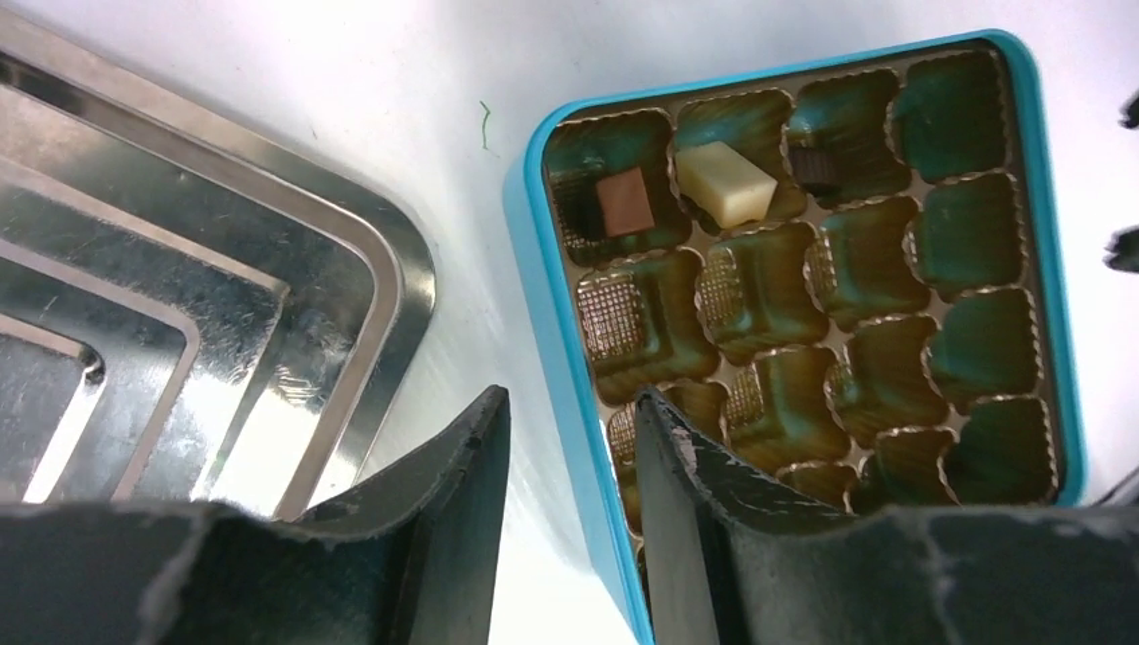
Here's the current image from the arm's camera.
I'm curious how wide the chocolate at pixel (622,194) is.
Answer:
15 mm.
